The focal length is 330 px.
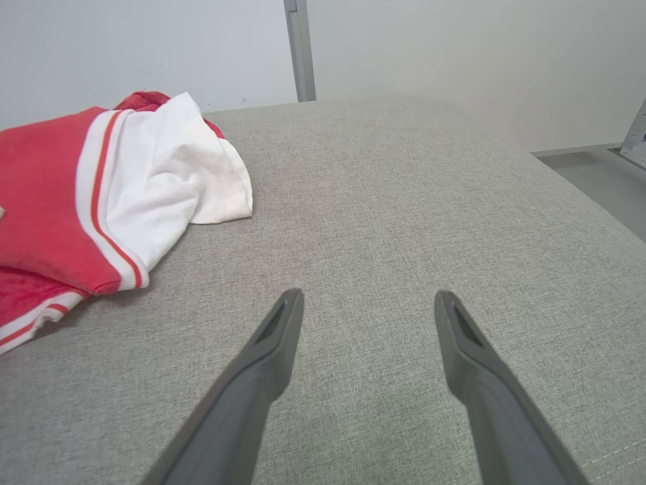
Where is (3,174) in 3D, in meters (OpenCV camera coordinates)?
(-0.186, -0.040, 0.209)

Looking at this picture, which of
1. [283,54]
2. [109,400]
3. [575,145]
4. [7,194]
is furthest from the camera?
[575,145]

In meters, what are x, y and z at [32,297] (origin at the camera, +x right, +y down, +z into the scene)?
(-0.161, 0.031, 0.200)

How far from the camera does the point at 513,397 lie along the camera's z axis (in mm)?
62

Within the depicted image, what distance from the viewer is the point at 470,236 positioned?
23.8 centimetres

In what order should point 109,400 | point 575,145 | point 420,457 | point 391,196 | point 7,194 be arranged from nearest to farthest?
point 420,457 < point 109,400 < point 7,194 < point 391,196 < point 575,145

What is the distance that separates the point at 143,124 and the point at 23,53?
477mm

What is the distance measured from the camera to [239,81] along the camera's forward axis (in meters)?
0.613

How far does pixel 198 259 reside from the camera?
0.229 m

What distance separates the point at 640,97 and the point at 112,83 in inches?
48.47

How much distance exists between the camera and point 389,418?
6.27 inches

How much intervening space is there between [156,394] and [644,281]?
0.316 m

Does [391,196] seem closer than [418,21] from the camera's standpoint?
Yes

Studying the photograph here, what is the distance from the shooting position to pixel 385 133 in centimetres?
36.1

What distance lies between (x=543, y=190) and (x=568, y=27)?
2.173 ft

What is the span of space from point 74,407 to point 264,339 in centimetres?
14.5

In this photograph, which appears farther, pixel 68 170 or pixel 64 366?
pixel 68 170

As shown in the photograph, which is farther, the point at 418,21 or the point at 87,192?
the point at 418,21

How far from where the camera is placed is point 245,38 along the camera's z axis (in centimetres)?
57.1

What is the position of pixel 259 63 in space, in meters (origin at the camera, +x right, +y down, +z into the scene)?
(-0.111, -0.315, 0.600)

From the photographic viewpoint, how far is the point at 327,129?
368mm

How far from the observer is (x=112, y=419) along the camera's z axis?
0.168 m

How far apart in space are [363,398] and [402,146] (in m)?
0.255
